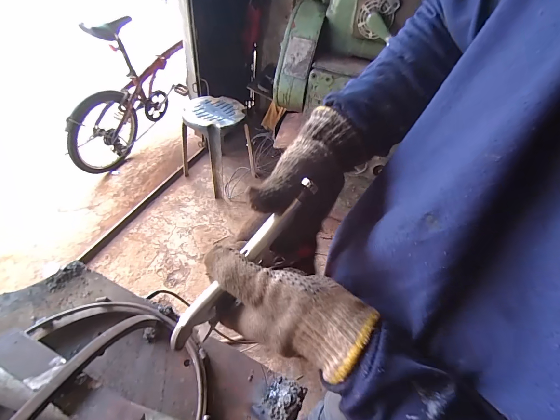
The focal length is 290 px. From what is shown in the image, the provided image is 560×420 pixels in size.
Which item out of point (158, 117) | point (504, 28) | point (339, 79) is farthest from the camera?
point (158, 117)

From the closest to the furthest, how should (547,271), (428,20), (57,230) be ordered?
1. (547,271)
2. (428,20)
3. (57,230)

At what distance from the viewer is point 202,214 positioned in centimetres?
153.8

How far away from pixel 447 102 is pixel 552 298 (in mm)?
149

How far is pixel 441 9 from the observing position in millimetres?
277

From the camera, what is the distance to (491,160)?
153 mm

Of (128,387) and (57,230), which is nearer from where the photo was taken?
(128,387)

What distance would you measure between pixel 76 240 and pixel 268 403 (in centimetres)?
146.6

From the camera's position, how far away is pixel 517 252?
159 mm

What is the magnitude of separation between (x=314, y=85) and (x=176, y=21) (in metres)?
0.911

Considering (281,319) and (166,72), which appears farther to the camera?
(166,72)

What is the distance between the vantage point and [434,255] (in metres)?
0.188

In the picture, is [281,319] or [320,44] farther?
[320,44]

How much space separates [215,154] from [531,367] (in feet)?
4.650

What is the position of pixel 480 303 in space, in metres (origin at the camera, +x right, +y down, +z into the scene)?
(0.136, 0.064, 0.195)

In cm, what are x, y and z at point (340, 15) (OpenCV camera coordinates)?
(21.9, -70.5, 104.2)

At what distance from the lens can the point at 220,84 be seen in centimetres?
207.3

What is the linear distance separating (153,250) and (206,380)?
3.880 feet

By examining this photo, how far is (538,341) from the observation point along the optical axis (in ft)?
0.482

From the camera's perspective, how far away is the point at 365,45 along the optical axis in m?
1.088

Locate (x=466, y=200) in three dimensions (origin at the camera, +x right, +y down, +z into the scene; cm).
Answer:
(10.7, -0.5, 16.5)

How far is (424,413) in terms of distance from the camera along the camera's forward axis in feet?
0.595

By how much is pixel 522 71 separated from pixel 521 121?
0.143ft
